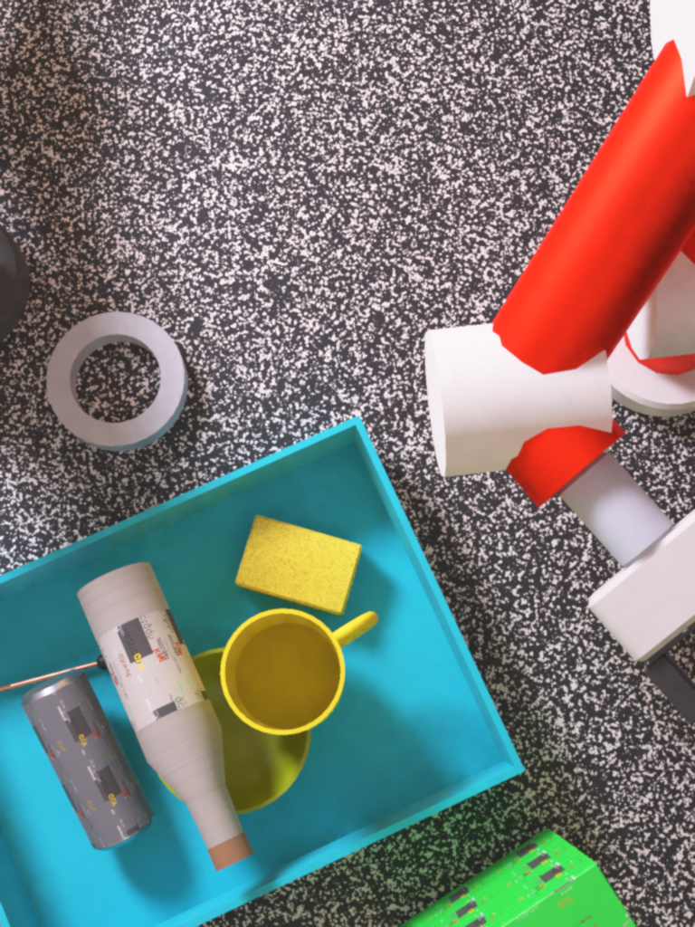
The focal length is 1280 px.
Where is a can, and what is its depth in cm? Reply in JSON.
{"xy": [88, 759], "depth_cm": 96.9}
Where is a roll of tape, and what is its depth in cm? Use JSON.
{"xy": [95, 339], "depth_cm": 107.1}
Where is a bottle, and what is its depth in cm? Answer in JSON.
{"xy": [166, 701], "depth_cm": 93.7}
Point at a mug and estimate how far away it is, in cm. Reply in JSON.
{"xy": [287, 669], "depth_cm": 99.7}
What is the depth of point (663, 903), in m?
1.017
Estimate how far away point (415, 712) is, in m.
1.040
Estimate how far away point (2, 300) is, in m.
1.066
